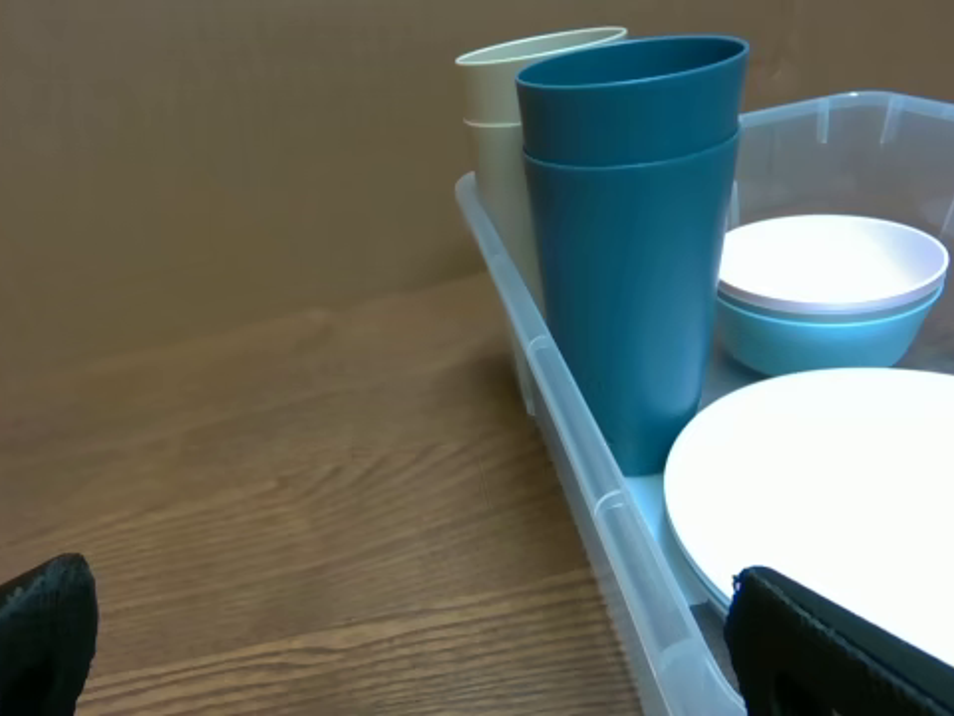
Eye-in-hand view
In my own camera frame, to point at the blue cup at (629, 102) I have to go up.
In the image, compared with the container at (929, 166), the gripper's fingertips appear lower.
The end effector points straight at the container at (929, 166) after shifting 0.297 meters to the right and 0.010 meters up.
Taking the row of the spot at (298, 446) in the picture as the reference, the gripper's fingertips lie below it.
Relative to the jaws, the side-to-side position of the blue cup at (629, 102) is 0.077 meters to the right.
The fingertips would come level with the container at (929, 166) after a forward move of 0.314 meters.
